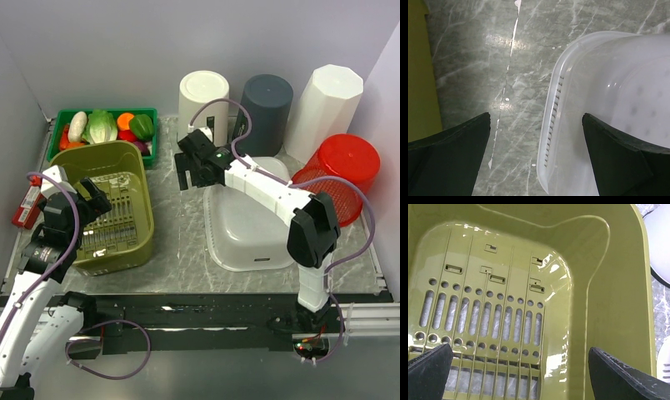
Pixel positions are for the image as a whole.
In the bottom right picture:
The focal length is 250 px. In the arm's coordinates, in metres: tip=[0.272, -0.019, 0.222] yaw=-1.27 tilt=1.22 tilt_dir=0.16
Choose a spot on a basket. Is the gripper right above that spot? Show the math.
Basket: at (604, 264)
Spot straight below the gripper: (472, 376)
Error right in the image ≈ 0.156 m
Error up in the image ≈ 0.152 m
Image right, in the arm's axes = (cos(yaw), sin(yaw)) = (cos(-1.27), sin(-1.27)) = (0.296, -0.955)
Image up, in the arm's axes = (-sin(yaw), cos(yaw)) = (0.955, 0.296)
Move = error right × image right + error up × image up = 0.156 × (0.296, -0.955) + 0.152 × (0.955, 0.296) = (0.191, -0.104) m
Goal = tip + move = (0.272, -0.019) + (0.191, -0.104) = (0.463, -0.123) m
Length of the move = √(0.191² + (-0.104)²) = 0.217 m
Lined up (within 0.02 m)? 0.217 ≥ 0.02, so no
